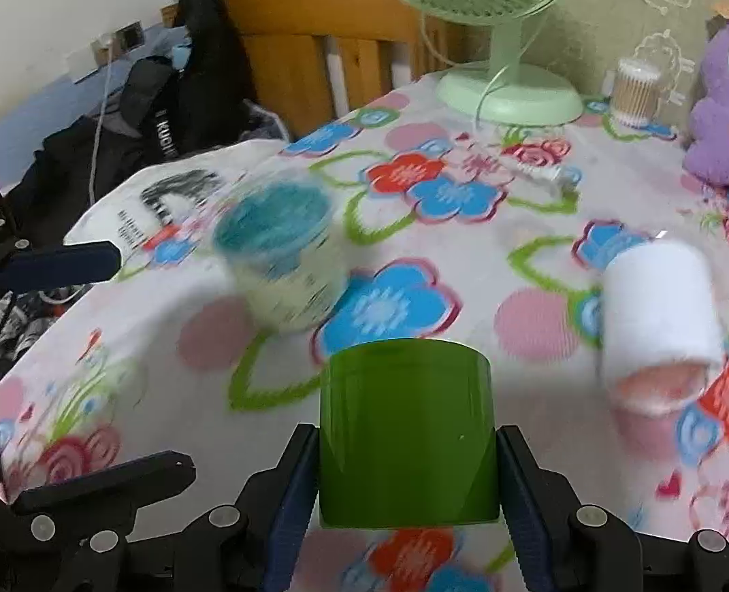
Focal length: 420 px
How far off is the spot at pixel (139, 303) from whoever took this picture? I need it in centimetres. 28.8 cm
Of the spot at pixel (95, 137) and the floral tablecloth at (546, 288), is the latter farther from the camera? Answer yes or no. no
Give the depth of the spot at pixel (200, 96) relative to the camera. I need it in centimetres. 76.6 cm
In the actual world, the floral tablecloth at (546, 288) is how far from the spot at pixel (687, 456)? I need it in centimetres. 13.5 cm
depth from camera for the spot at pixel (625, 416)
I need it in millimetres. 183 mm
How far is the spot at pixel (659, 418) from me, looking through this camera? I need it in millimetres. 177 mm
